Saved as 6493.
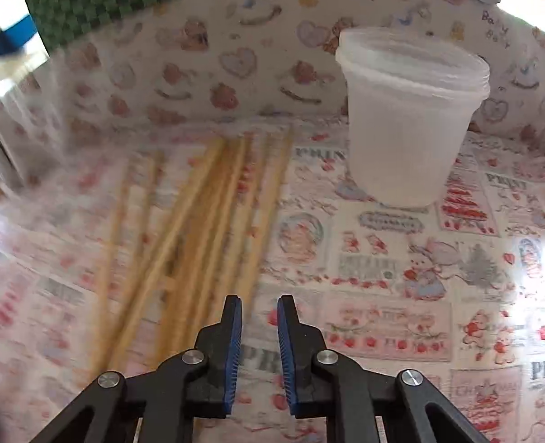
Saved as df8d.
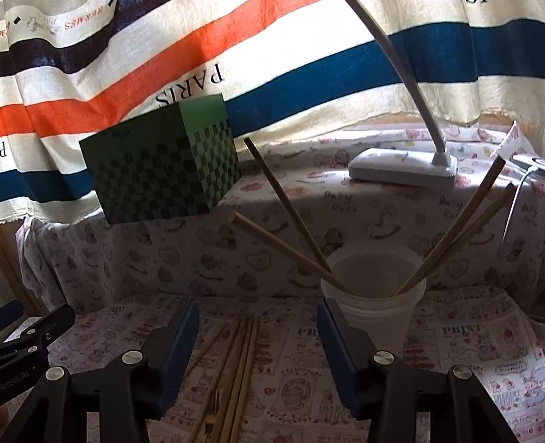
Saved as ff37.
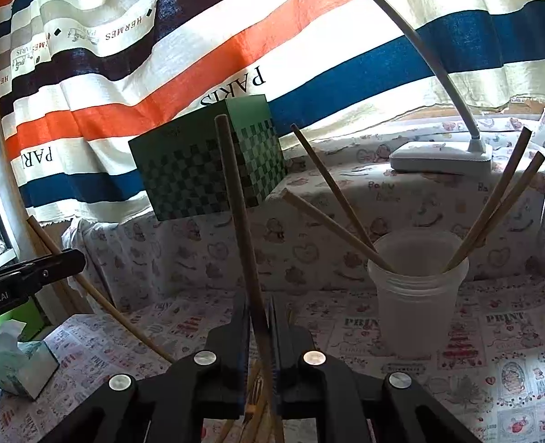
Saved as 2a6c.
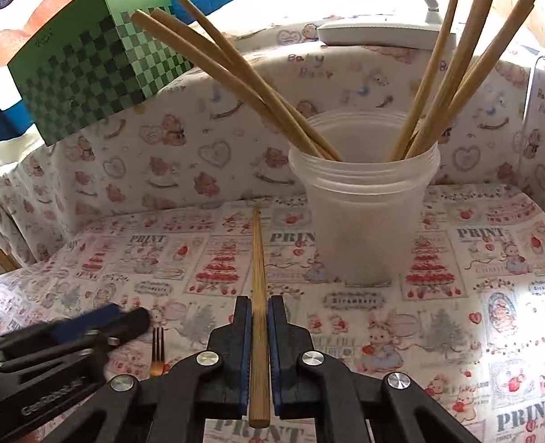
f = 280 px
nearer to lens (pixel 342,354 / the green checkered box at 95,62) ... pixel 342,354
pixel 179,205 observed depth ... 0.329 meters
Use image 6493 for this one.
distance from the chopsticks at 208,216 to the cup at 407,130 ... 0.138 meters
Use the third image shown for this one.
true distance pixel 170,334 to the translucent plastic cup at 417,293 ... 0.328 meters
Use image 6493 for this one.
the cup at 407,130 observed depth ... 0.133 meters
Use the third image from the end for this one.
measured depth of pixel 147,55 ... 0.321 meters
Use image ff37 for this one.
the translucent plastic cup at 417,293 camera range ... 0.193 meters
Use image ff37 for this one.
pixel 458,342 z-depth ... 0.221 meters
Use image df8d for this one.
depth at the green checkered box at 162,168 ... 0.295 meters
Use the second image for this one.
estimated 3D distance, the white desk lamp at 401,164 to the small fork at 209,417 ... 0.330 meters
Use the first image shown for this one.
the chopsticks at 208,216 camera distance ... 0.189 meters
